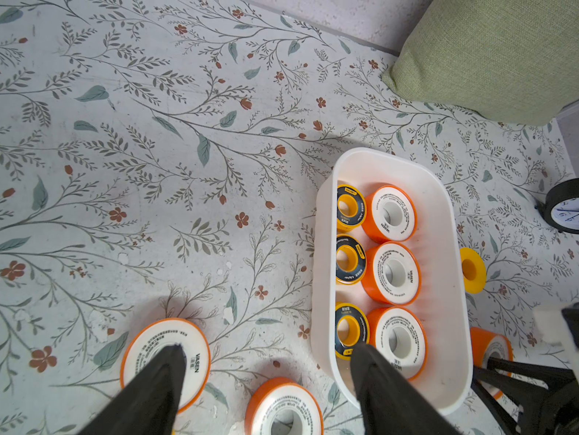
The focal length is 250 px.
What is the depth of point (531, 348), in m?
0.362
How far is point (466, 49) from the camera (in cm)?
33.4
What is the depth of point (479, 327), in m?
0.343
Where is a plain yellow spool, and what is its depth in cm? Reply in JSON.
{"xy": [473, 263], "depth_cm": 33.7}
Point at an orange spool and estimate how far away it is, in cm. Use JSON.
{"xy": [392, 273], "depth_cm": 31.2}
